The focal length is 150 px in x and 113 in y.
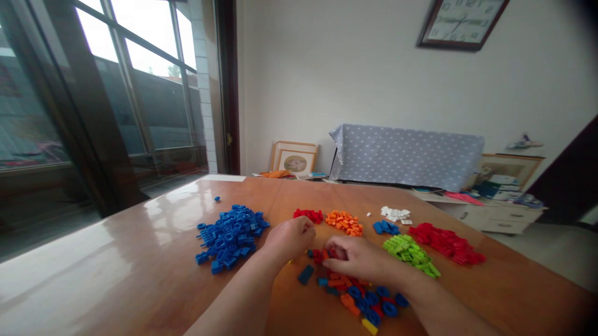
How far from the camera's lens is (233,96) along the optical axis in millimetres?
1200

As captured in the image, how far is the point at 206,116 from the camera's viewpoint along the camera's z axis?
4.262 ft

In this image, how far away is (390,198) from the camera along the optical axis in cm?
71.0

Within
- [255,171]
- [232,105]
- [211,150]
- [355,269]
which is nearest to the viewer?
[355,269]

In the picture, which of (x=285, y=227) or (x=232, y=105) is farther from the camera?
(x=232, y=105)

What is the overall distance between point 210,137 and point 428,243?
1.704 meters

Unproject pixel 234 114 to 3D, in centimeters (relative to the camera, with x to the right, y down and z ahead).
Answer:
(-55.7, -65.7, 126.6)

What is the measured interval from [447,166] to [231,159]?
2.195 m

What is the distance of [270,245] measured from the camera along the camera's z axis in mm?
266

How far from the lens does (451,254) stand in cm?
39.9

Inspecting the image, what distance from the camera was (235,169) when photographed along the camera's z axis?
1577 millimetres

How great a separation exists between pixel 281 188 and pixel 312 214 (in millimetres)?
298

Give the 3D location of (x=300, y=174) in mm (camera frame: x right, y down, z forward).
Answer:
(5, 24, 1630)

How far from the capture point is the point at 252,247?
0.353 metres

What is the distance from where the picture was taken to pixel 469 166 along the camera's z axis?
4.926 ft

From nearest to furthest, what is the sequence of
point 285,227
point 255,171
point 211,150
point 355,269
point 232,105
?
point 355,269 < point 285,227 < point 232,105 < point 211,150 < point 255,171

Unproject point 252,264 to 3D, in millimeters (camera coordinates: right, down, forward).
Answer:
(-73, 188, 228)

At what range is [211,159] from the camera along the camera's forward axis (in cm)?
153.5

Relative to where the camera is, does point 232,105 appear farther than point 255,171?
No

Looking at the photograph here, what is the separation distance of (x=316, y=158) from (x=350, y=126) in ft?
1.771

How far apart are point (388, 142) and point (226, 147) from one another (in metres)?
1.503

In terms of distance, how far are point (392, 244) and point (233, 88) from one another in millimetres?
1591

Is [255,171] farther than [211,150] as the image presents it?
Yes
